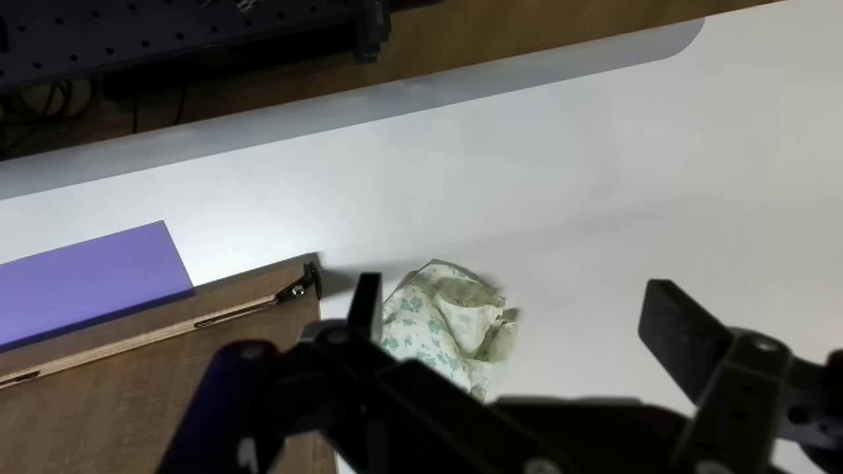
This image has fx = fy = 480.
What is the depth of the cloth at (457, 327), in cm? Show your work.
True size ~ 15.0 cm
Endpoints: (391, 294), (508, 353)
Size in the image = sqrt((508 - 391)**2 + (353 - 294)**2) = 131 px
Distance = focal length * true size / size in the image = 480 * 15.0 / 131 = 55.0 cm
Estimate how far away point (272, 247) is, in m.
0.520
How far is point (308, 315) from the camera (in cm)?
47.7
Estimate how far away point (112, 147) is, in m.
0.470
